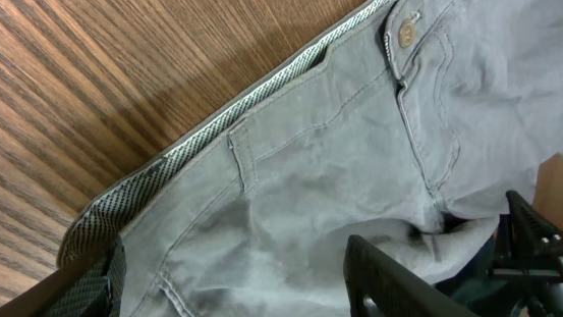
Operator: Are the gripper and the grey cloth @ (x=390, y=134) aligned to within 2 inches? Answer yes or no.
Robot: No
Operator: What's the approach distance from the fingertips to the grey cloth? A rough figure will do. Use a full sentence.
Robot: The approach-axis offset between the TCP and the grey cloth is 5 inches.
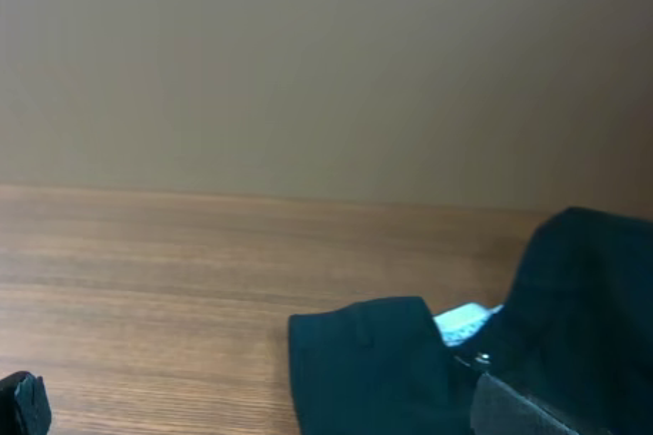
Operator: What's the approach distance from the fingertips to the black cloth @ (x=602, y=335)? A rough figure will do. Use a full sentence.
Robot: The approach-axis offset between the TCP and the black cloth is 8 inches.
